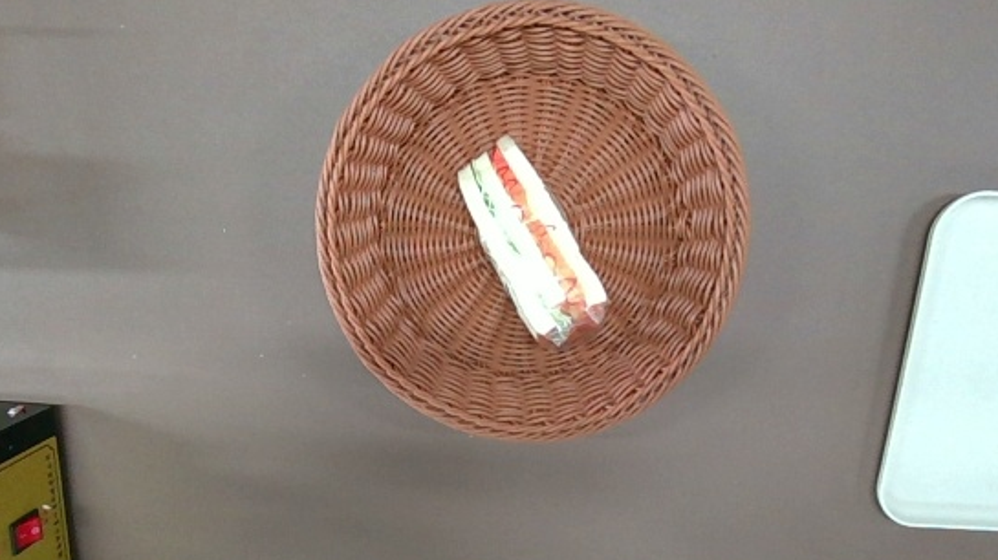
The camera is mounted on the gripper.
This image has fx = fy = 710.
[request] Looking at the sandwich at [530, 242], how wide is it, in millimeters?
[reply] roughly 53mm
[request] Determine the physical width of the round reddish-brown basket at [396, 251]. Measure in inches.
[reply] About 11.4in across.
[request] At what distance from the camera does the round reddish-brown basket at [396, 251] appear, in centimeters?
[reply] I'd estimate 52.6cm.
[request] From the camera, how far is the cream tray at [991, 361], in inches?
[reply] Close to 21.5in.
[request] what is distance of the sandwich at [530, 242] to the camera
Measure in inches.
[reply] 17.4in from the camera.
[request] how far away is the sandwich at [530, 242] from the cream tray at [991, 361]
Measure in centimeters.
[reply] Around 38.3cm, point to point.
